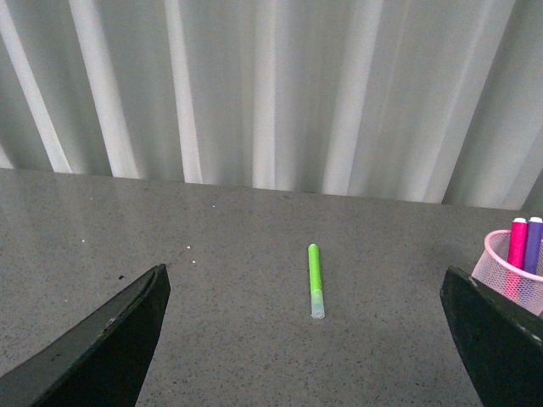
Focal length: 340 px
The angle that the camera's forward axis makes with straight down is 60 degrees.
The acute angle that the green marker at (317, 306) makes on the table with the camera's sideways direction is 87 degrees.
